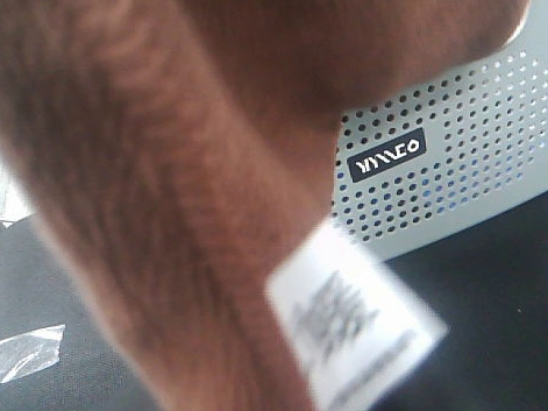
Along the optical axis, what's the offset from the point at <541, 367> to the point at <547, 27>? Tell me briefly.
=> Around 0.053 m deeper.
The point at <520, 399> — depth? Tell me briefly.
=> Close to 0.281 m.
Need to know the nearer one: the point at <342, 207> or the point at <541, 323>. Answer in a sentence.
=> Pretty sure it's the point at <541, 323>.
Say which is more distant from the camera: the point at <492, 388> or the point at <14, 256>. Answer in a sentence.
=> My answer is the point at <14, 256>.
If you stretched a string from the point at <342, 207> straight to the point at <492, 388>, how long would it be? Answer in a sentence.
=> I get 0.135 m.
